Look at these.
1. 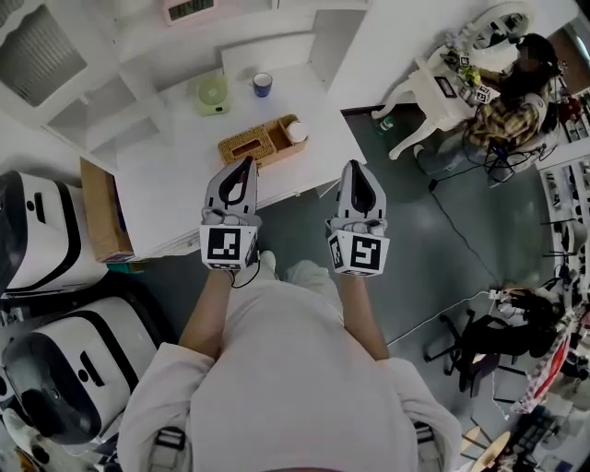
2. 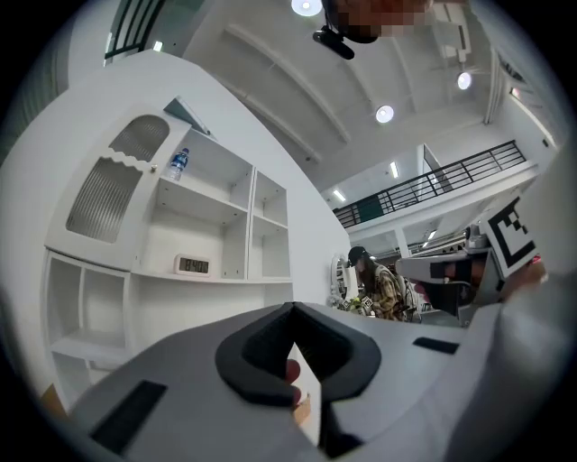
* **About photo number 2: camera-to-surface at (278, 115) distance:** 3.66 m
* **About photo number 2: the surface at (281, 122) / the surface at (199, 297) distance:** 5.29 m
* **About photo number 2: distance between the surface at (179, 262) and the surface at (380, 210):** 4.74 m
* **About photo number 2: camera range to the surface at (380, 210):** 3.79 m
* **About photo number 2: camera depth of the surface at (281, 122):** 3.89 m
